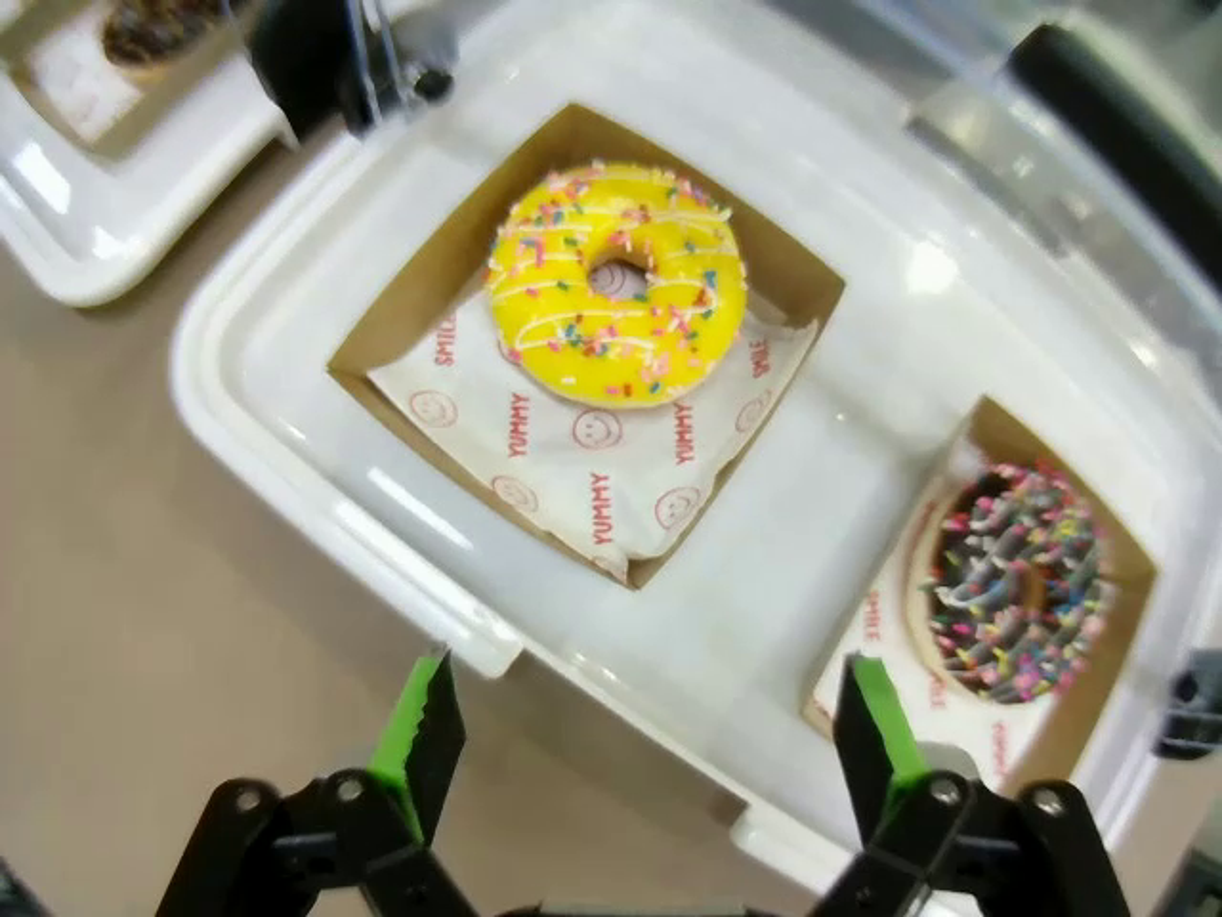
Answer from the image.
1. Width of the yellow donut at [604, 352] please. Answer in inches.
About 3.5 inches
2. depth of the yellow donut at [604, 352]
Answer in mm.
About 224 millimetres
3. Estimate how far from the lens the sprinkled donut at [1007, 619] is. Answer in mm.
About 220 millimetres
